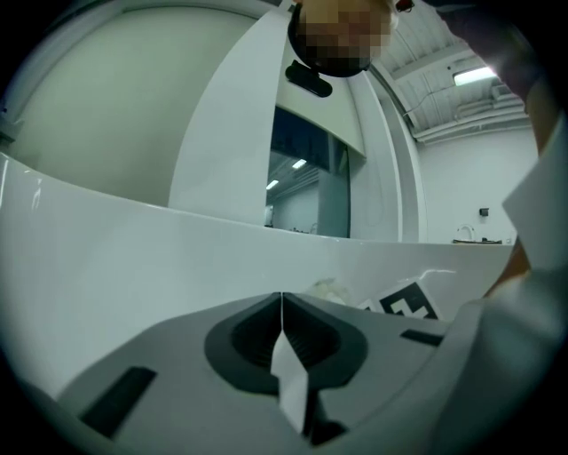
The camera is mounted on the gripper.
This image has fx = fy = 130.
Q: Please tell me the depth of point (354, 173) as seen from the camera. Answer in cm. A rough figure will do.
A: 95 centimeters
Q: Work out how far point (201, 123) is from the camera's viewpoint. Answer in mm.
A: 230 millimeters
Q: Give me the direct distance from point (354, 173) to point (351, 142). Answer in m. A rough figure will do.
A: 0.25 meters
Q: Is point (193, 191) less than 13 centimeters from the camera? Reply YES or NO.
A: NO
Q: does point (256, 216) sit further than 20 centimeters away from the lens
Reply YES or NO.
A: YES
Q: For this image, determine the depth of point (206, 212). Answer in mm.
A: 243 millimeters
